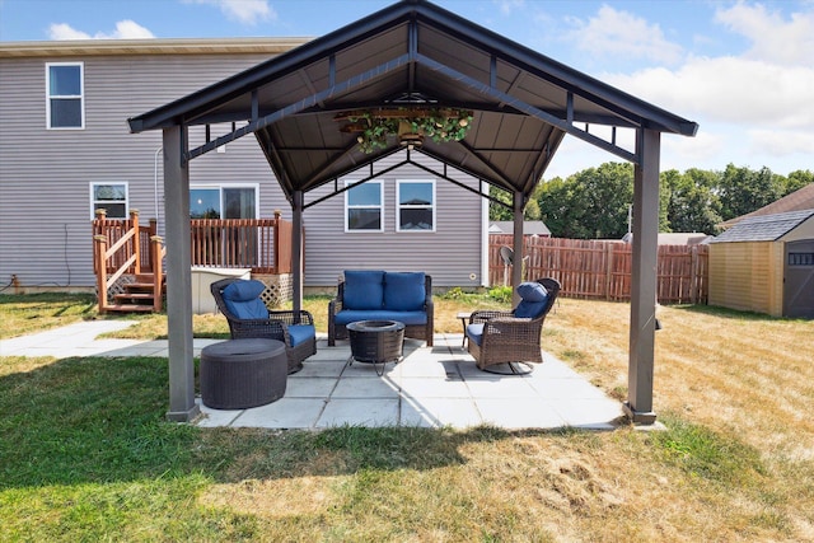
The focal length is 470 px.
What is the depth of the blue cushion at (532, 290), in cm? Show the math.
Edge pixels: (516, 291), (547, 292)
Real size ~ 37.7 cm
Size in pixels = sqrt((547 - 516)**2 + (292 - 291)**2) = 31 px
Distance = focal length * real size / size in pixels = 470 * 37.7 / 31 = 571.6 cm
